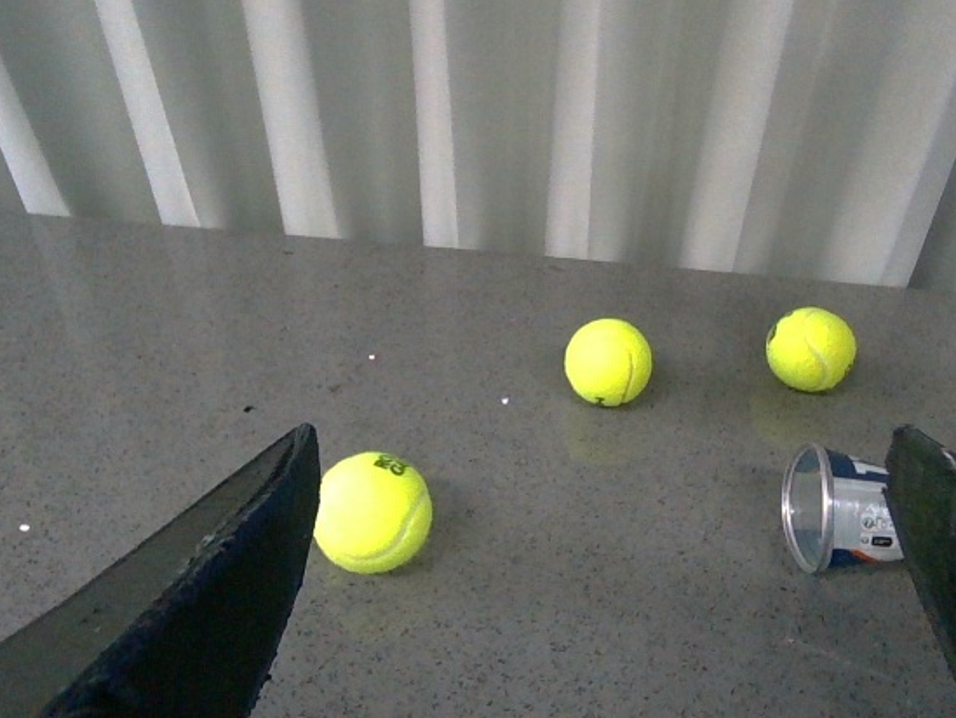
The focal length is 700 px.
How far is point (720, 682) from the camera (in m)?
0.36
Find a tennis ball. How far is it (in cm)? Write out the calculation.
Position in the image: (373, 518)
Edges: (365, 572), (383, 453)
Span in pixels = √((383 - 365)² + (572 - 453)²) = 120 px
Real span ≈ 6.5 cm
Depth = focal length · real span / span in pixels = 700 · 6.5 / 120 = 37.9 cm
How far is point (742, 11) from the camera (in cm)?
62.0
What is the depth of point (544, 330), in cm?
63.8
